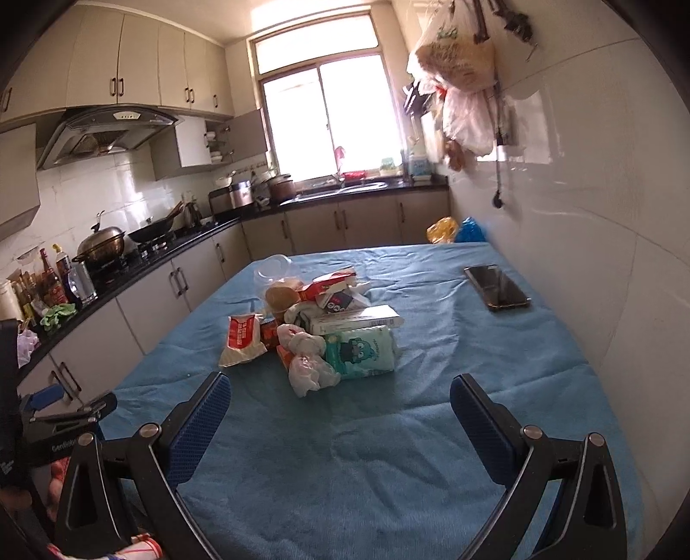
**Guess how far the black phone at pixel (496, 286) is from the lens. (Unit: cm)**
Somewhere near 41.1 centimeters.

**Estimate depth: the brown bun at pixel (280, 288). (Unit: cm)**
About 41.3 centimeters from the camera.

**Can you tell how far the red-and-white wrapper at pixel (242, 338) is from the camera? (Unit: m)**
0.363 meters.

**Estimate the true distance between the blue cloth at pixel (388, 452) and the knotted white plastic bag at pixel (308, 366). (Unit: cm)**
About 11.7 centimeters apart.

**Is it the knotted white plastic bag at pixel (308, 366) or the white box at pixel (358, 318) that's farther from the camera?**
The white box is more distant.

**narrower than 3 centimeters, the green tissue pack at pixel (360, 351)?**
no

